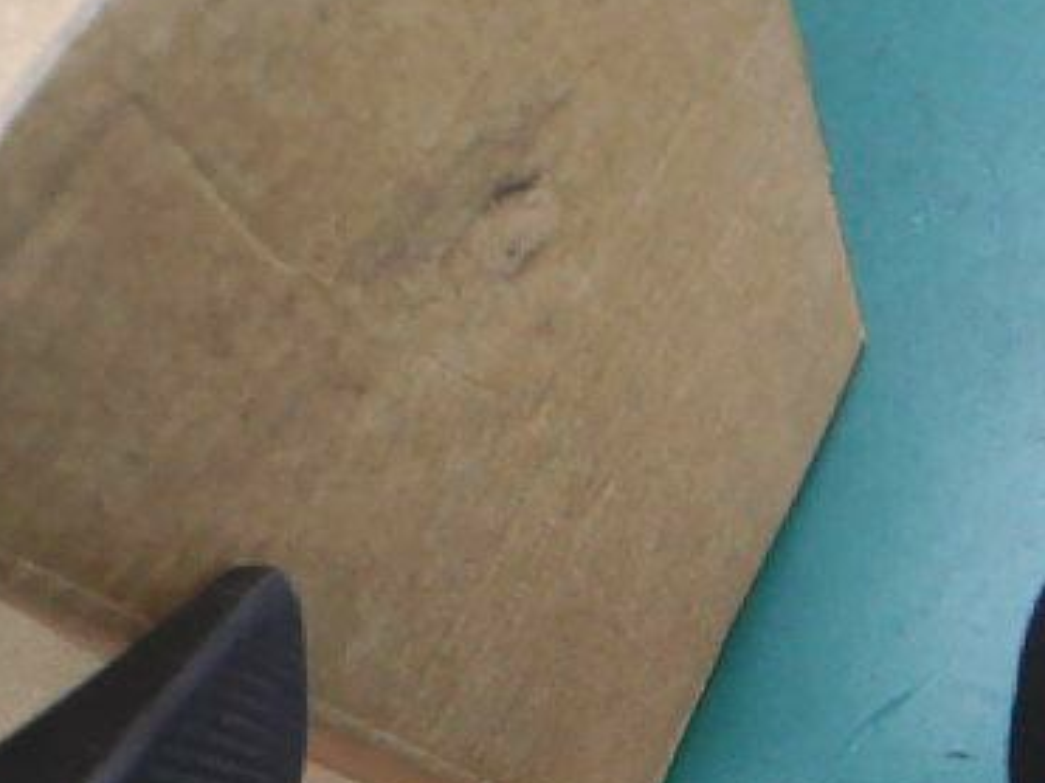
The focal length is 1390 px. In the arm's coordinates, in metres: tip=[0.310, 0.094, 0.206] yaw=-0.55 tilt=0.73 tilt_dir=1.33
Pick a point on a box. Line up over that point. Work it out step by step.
Box: pixel (285, 159)
Where the gripper would land: (838, 728)
Gap right in the picture ≈ -0.021 m
Gap up in the picture ≈ 0.035 m
Picture right, in the arm's axes = (cos(yaw), sin(yaw)) = (cos(-0.55), sin(-0.55)) = (0.853, -0.523)
Picture up, in the arm's axes = (-sin(yaw), cos(yaw)) = (0.523, 0.853)
Move = gap right × picture right + gap up × picture up = -0.021 × (0.853, -0.523) + 0.035 × (0.523, 0.853) = (0.000, 0.041) m
Goal = tip + move = (0.310, 0.094) + (0.000, 0.041) = (0.310, 0.135) m
Length of the move = √(0.000² + 0.041²) = 0.041 m
Already lined up (within 0.02 m)? 0.041 ≥ 0.02, so no
